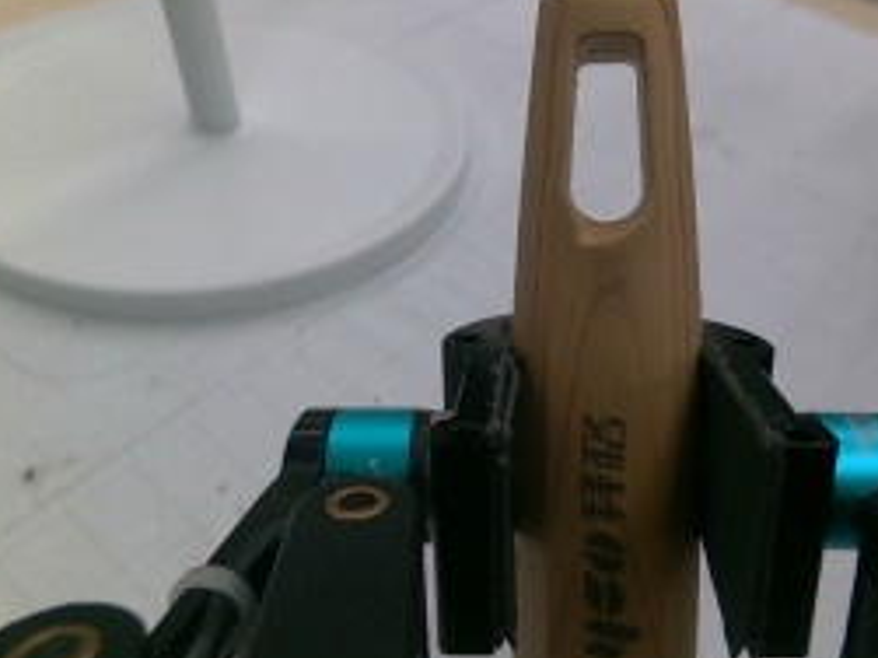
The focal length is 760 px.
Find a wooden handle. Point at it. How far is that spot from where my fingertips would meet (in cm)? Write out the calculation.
Where the fingertips would meet: pixel (593, 396), depth ~ 11.4 cm
Wooden handle: pixel (606, 320), depth ~ 7.6 cm
Ahead = object depth - fingertip depth = 7.6 - 11.4 = -3.8 cm
Right of the fingertips ~ -0.2 cm
Down from the fingertips ~ -1.0 cm
Distance = sqrt(ahead**2 + right**2 + down**2) = sqrt((-3.8)**2 + (-0.2)**2 + (-1.0)**2) = 3.9 cm
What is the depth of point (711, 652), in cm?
19.5
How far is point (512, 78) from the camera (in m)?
0.383
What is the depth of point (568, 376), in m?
0.077
